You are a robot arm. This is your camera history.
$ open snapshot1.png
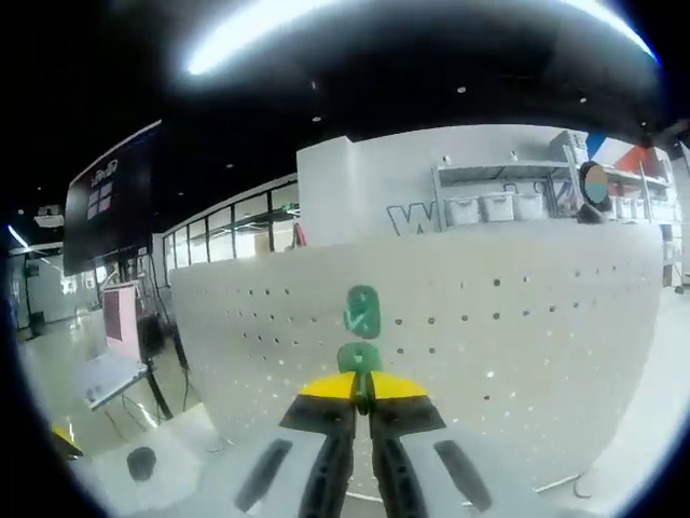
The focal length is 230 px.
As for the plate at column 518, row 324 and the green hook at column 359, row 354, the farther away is the plate.
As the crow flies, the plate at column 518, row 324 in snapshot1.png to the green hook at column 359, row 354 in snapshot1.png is 12.4 cm.
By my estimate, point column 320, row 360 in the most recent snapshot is 20.0 cm from the camera.
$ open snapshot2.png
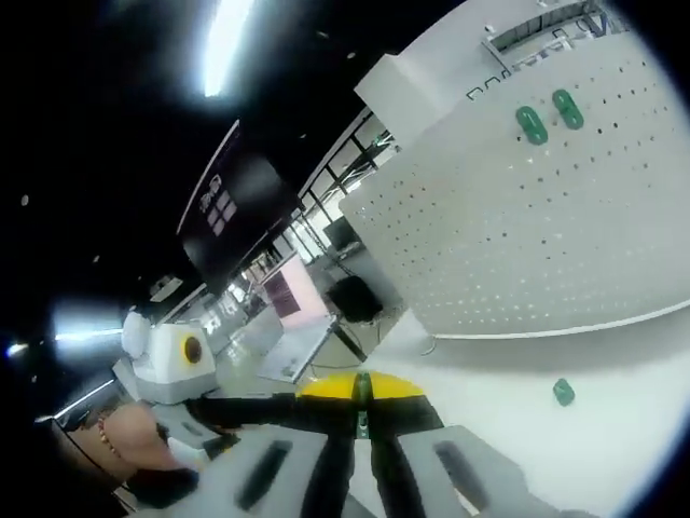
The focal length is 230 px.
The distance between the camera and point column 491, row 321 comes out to 35.5 cm.
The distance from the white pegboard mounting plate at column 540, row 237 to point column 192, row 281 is 627.1 cm.
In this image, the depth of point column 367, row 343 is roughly 239.1 cm.
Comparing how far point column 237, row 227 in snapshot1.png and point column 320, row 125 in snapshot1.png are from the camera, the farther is point column 237, row 227 in snapshot1.png.
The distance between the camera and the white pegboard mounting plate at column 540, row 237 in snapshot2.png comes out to 22.1 cm.
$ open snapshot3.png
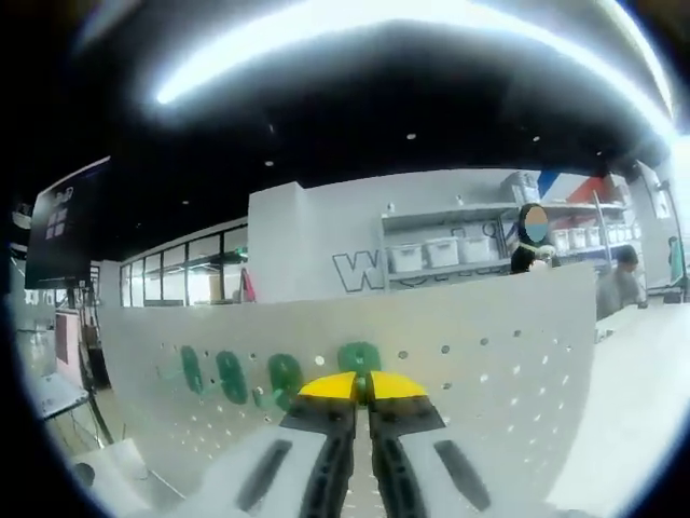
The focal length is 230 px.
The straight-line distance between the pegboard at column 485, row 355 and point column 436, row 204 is 274.3 cm.
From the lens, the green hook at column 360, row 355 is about 12.8 cm away.
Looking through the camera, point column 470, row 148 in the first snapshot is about 223.1 cm away.
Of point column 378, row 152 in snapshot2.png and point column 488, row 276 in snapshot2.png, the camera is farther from point column 378, row 152 in snapshot2.png.
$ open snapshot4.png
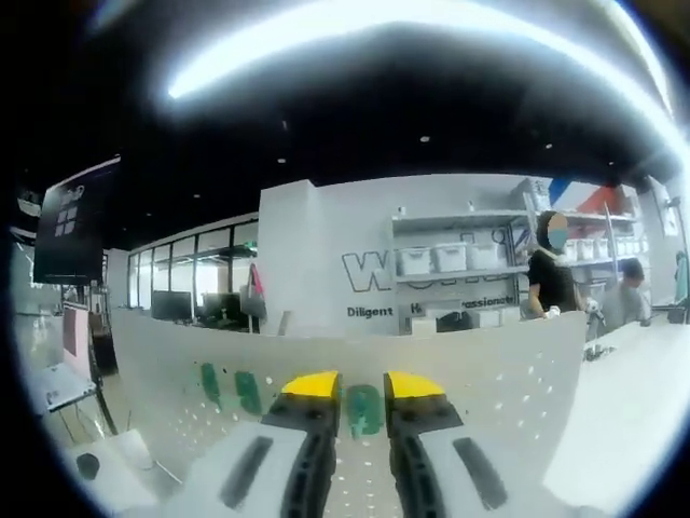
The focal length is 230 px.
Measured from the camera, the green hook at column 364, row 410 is 14.2 cm away.
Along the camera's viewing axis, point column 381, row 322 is 255.5 cm out.
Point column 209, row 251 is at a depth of 377.3 cm.
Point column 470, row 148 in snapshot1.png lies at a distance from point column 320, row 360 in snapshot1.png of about 285.0 cm.
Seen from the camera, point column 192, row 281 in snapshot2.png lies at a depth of 462.4 cm.
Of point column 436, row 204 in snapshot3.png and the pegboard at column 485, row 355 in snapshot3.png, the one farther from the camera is point column 436, row 204 in snapshot3.png.
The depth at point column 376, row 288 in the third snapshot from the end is 276.8 cm.
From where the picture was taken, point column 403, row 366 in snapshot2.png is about 48.0 cm away.
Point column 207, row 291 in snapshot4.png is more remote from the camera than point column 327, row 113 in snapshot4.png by 181.9 cm.
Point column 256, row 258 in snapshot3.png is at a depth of 263.2 cm.
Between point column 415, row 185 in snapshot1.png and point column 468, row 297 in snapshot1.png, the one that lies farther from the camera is point column 415, row 185 in snapshot1.png.
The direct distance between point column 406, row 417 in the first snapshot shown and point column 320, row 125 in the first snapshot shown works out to 287.7 cm.
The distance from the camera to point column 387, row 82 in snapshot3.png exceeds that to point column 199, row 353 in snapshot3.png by 133.7 cm.
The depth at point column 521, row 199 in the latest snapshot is 212.1 cm.
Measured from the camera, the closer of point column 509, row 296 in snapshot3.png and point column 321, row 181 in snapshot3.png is point column 509, row 296 in snapshot3.png.
